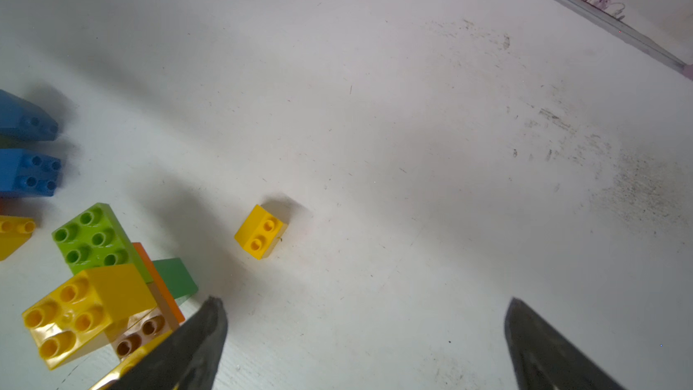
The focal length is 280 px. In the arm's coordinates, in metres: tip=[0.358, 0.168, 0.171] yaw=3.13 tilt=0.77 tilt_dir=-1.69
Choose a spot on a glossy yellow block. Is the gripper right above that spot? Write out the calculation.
Glossy yellow block: at (69, 318)
Going straight down, the gripper lands at: (340, 275)
Error right in the picture ≈ -0.141 m
Error up in the picture ≈ -0.014 m
Picture right, in the arm's axes = (cos(yaw), sin(yaw)) = (cos(3.13), sin(3.13)) = (-1.000, 0.012)
Picture up, in the arm's axes = (-sin(yaw), cos(yaw)) = (-0.012, -1.000)
Move = error right · picture right + error up · picture up = -0.141 · (-1.000, 0.012) + (-0.014) · (-0.012, -1.000) = (0.141, 0.012) m
New position = tip + move = (0.358, 0.168) + (0.141, 0.012) = (0.499, 0.180) m
Length of the move = √(0.141² + 0.012²) = 0.142 m
Lined up (within 0.02 m)? 0.142 ≥ 0.02, so no
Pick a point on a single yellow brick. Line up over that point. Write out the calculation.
Single yellow brick: at (260, 232)
Going straight down, the gripper lands at: (340, 275)
Error right in the picture ≈ -0.067 m
Error up in the picture ≈ 0.032 m
Picture right, in the arm's axes = (cos(yaw), sin(yaw)) = (cos(3.13), sin(3.13)) = (-1.000, 0.012)
Picture up, in the arm's axes = (-sin(yaw), cos(yaw)) = (-0.012, -1.000)
Move = error right · picture right + error up · picture up = -0.067 · (-1.000, 0.012) + 0.032 · (-0.012, -1.000) = (0.067, -0.033) m
New position = tip + move = (0.358, 0.168) + (0.067, -0.033) = (0.425, 0.135) m
Length of the move = √(0.067² + (-0.033)²) = 0.075 m
Lined up before moving (within 0.02 m)? 0.075 ≥ 0.02, so no
